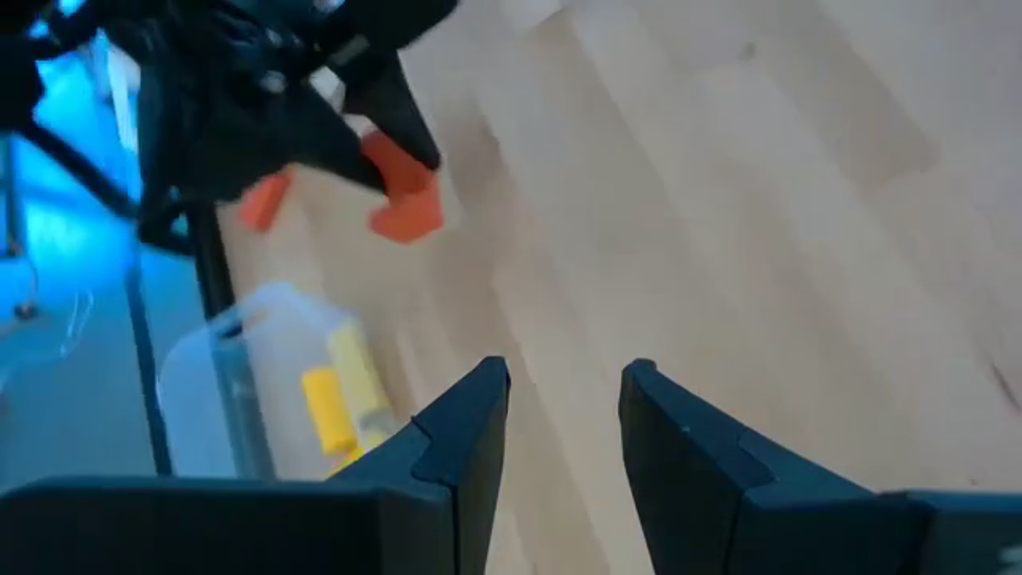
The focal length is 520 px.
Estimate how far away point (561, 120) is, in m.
0.397
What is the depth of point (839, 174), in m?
0.315
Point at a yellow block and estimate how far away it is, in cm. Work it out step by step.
Location: (324, 398)
Edge pixels: (316, 370), (342, 452)
Apparent span = sqrt((342 - 316)^2 + (452 - 370)^2) = 86 px
Actual span ≈ 6.6 cm
Depth = focal length * actual span / apparent span = 520 * 6.6 / 86 = 39.9 cm
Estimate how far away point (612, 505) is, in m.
0.328
